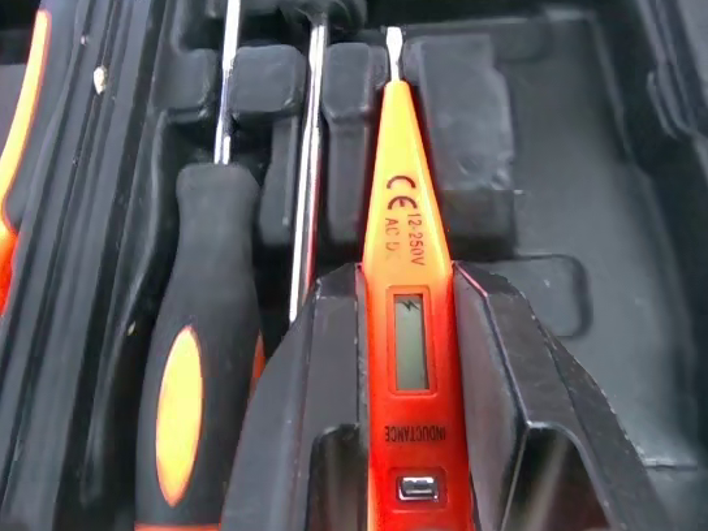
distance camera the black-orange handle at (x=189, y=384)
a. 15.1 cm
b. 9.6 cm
b
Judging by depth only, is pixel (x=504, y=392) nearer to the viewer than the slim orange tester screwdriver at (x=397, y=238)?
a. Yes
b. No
a
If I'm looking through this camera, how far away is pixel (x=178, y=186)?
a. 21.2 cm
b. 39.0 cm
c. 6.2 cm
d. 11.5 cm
d
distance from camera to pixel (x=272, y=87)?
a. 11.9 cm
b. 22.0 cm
a
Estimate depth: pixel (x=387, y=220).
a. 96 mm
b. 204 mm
a
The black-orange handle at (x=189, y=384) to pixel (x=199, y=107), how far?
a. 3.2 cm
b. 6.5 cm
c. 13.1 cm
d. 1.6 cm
b
